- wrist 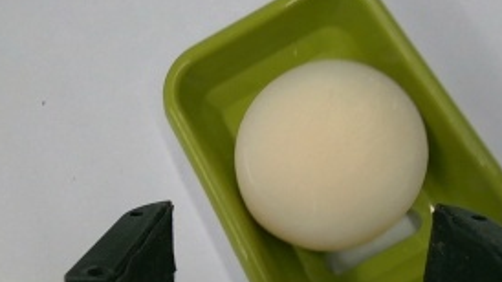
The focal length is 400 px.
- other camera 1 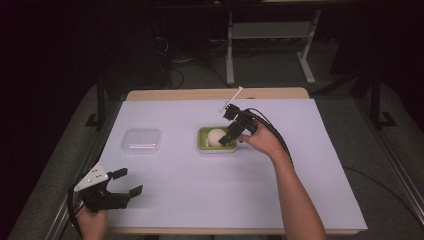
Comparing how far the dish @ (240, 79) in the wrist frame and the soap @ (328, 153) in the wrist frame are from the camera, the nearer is the soap.
